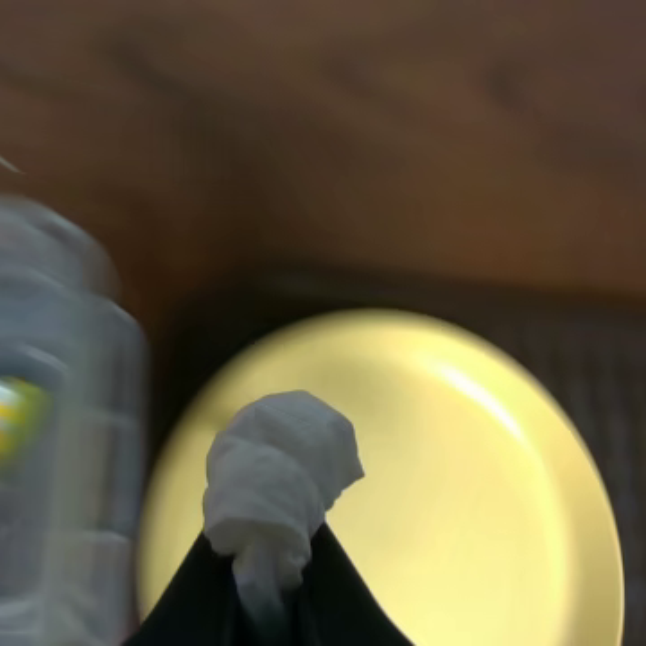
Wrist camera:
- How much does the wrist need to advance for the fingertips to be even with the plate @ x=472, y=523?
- 11.2cm
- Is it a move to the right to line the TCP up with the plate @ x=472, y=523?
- Yes
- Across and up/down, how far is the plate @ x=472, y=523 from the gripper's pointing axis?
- 9.0cm to the right, 11.0cm down
